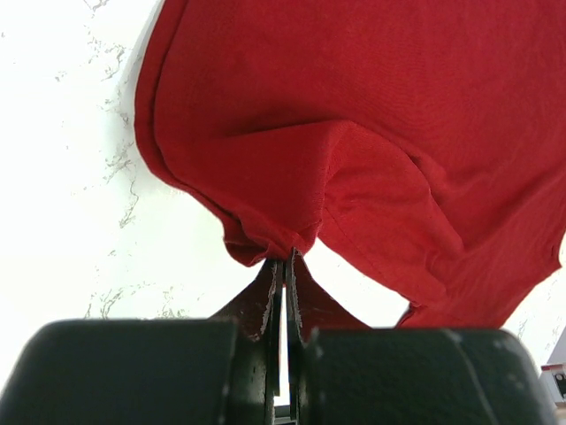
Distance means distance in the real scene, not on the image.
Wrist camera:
[INFO] the spot at pixel [102, 24] to the spot at pixel [462, 282] dist: 421 mm
[INFO] the spot at pixel [52, 282] depth (from camera): 195 mm
[INFO] sensor-to-spot at pixel [102, 24] distance: 172 mm
[INFO] camera-nearest of the spot at pixel [33, 297] and the spot at pixel [441, 197]: the spot at pixel [33, 297]
[INFO] range to the spot at pixel [188, 313]: 246 mm
[INFO] the spot at pixel [462, 282] z distance from camera: 409 mm
